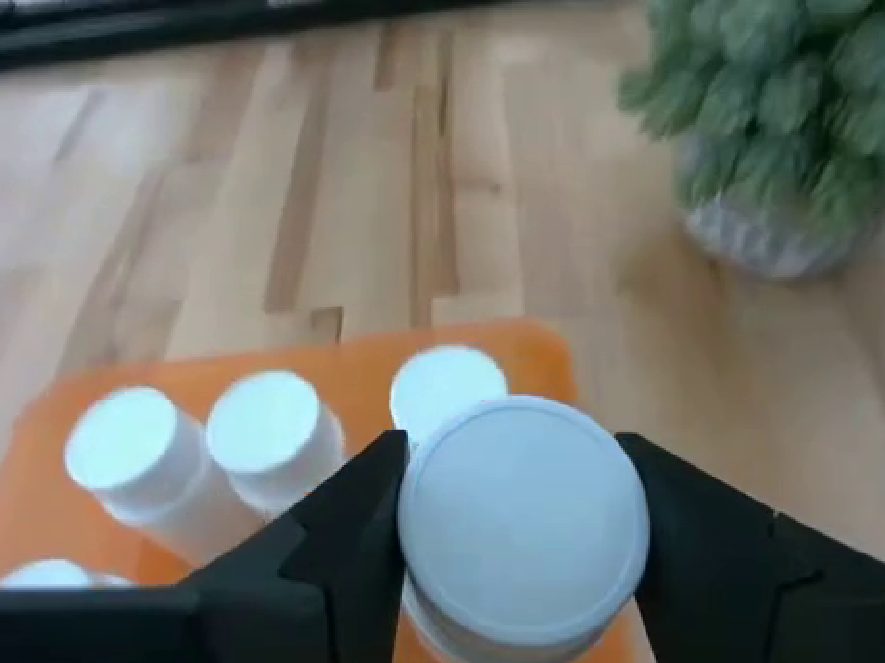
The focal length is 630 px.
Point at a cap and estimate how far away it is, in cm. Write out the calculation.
Location: (524, 521)
Opposite edges: (501, 645), (546, 399)
Span in the image = sqrt((546 - 501)**2 + (645 - 399)**2) = 250 px
Real span ~ 3.5 cm
Distance = focal length * real span / span in the image = 630 * 3.5 / 250 = 8.8 cm
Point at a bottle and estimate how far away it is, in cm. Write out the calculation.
Location: (272, 425)
Opposite edges: (228, 473), (321, 398)
Span in the image = sqrt((321 - 228)**2 + (473 - 398)**2) = 119 px
Real span ~ 3.4 cm
Distance = focal length * real span / span in the image = 630 * 3.4 / 119 = 18.0 cm
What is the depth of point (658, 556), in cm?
8.5
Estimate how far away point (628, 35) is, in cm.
41.4
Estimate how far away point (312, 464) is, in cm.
18.9
